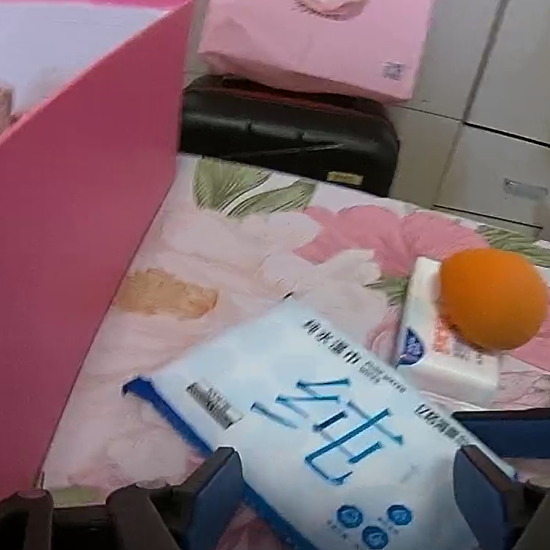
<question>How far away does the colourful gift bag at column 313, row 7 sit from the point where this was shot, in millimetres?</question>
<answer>In camera coordinates, the colourful gift bag at column 313, row 7 has a depth of 684 mm.</answer>
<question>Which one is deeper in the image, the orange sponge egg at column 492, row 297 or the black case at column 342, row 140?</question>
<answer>Seen from the camera, of the black case at column 342, row 140 and the orange sponge egg at column 492, row 297 the further one is the black case.</answer>
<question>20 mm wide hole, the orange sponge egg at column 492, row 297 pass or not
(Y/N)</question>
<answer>N</answer>
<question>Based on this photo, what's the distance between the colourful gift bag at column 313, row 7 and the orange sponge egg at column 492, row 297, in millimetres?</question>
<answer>The distance from the colourful gift bag at column 313, row 7 to the orange sponge egg at column 492, row 297 is 658 mm.</answer>
